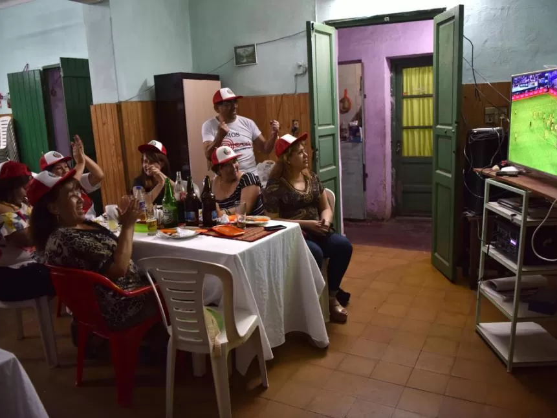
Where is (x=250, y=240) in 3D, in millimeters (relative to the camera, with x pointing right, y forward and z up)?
(-146, 2476, -161)

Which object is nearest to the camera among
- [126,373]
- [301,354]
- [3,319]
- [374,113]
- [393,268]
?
[126,373]

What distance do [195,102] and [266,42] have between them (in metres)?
0.99

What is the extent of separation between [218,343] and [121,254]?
2.08ft

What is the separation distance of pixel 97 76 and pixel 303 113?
6.82ft

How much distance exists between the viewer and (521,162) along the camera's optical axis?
2999mm

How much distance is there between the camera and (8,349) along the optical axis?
3077 millimetres

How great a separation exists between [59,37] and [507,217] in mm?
5807

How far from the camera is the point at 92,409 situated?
243cm

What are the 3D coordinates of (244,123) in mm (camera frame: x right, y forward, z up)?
(-311, 4386, 771)

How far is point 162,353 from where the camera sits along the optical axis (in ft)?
9.38

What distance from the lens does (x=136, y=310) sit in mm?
2376

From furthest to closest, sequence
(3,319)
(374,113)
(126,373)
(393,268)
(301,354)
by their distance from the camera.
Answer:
(374,113) > (393,268) > (3,319) > (301,354) > (126,373)

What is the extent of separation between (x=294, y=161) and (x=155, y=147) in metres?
1.06

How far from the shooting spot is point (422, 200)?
20.2 ft

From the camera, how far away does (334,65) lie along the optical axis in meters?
4.67

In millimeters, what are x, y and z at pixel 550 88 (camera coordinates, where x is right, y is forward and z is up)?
(1478, 2634, 653)

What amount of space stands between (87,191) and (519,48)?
3.67 meters

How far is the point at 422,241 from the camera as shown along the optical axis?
5101 mm

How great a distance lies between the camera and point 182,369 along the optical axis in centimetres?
273

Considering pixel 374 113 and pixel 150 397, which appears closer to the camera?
pixel 150 397

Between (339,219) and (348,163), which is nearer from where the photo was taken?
(339,219)

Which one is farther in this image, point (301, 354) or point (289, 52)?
point (289, 52)
